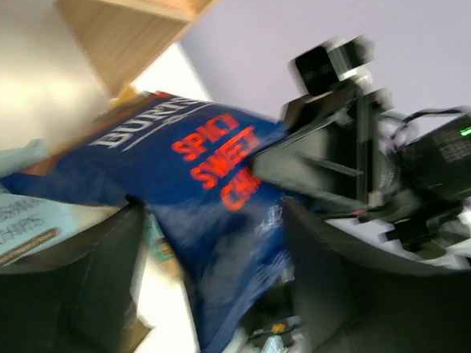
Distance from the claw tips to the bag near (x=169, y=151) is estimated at 3.5 centimeters.
